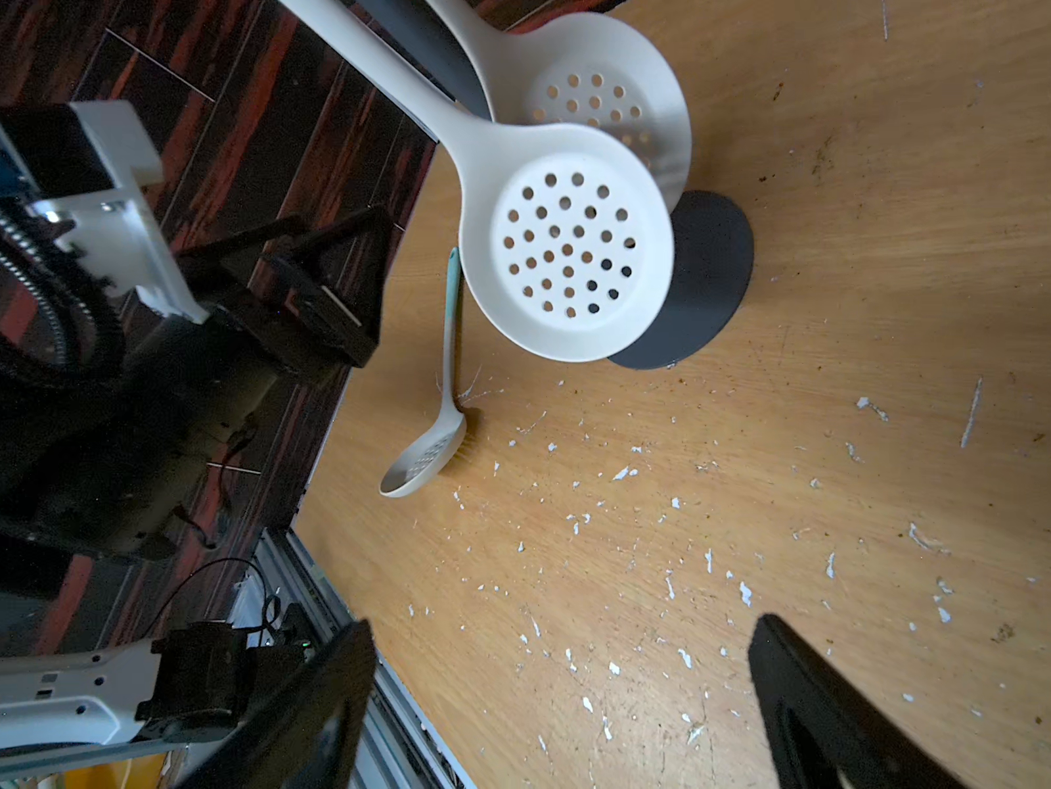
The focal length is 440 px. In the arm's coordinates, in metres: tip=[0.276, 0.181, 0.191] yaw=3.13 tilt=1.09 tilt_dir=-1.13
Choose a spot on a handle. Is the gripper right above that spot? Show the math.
Handle: pixel (452, 121)
Going straight down, the gripper lands at: (788, 636)
Error right in the image: about -0.042 m
Error up in the image: about 0.184 m
Image right, in the arm's axes = (cos(yaw), sin(yaw)) = (cos(3.13), sin(3.13)) = (-1.000, 0.012)
Image up, in the arm's axes = (-sin(yaw), cos(yaw)) = (-0.012, -1.000)
Move = error right * image right + error up * image up = -0.042 * (-1.000, 0.012) + 0.184 * (-0.012, -1.000) = (0.040, -0.185) m
Target = tip + move = (0.276, 0.181) + (0.040, -0.185) = (0.316, -0.004) m
Length of the move = sqrt(0.040^2 + (-0.185)^2) = 0.189 m
Lined up (within 0.02 m)? 0.189 >= 0.02, so no
